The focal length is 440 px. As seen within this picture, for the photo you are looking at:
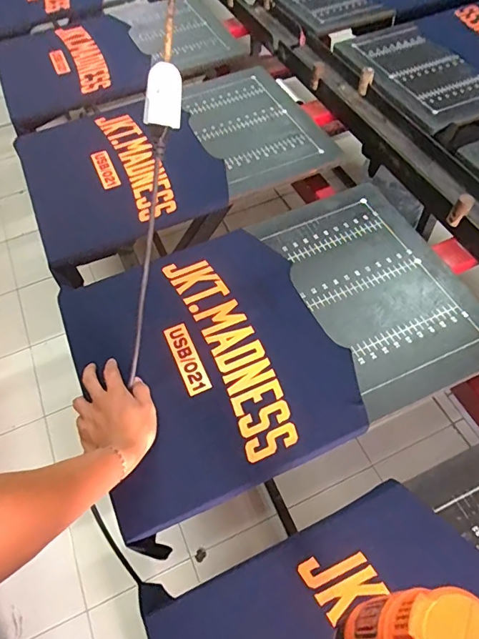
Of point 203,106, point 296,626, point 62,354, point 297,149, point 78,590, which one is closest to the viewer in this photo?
point 296,626

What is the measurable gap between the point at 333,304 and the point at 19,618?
4.291ft

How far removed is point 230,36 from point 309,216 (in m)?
0.771

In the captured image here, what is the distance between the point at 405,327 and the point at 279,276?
0.209 meters

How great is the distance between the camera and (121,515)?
20.94 inches

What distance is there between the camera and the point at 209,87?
106.3 cm

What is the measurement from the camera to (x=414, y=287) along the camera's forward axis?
0.698 meters

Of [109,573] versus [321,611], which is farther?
[109,573]

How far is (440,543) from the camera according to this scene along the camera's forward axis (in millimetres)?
503

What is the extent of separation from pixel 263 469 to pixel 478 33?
1.261 meters

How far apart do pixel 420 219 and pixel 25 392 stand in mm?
1725

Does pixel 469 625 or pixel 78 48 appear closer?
pixel 469 625

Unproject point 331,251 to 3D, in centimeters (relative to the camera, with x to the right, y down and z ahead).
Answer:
(15.8, -11.7, 75.5)

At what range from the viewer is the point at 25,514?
36.4cm

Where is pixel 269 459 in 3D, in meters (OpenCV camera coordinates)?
(0.038, 0.180, 0.565)

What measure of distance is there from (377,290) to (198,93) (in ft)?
2.255

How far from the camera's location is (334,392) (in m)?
0.608

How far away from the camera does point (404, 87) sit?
100.9cm

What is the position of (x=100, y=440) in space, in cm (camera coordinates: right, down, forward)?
(-17.4, 15.1, 54.9)

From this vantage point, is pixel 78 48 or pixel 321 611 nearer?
pixel 321 611

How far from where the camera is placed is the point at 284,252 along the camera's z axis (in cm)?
75.1

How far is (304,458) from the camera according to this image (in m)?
0.562

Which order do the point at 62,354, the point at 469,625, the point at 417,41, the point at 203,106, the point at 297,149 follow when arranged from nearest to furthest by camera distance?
the point at 469,625, the point at 297,149, the point at 203,106, the point at 417,41, the point at 62,354
